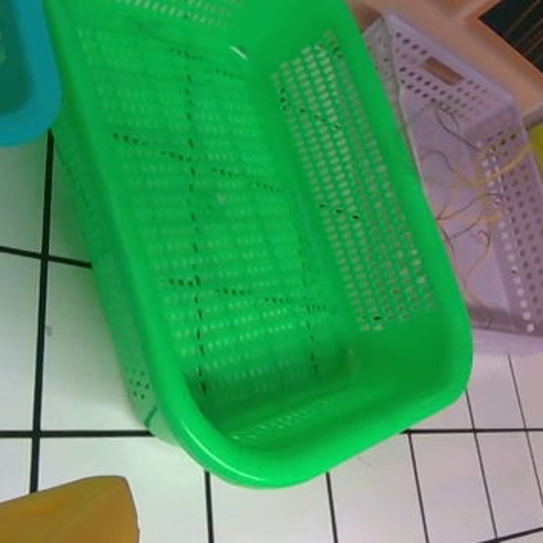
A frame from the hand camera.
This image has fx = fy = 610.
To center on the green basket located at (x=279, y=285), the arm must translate left.
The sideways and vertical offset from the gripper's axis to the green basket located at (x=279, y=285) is 65 mm left and 133 mm down.
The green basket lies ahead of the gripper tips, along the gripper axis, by 345 mm.
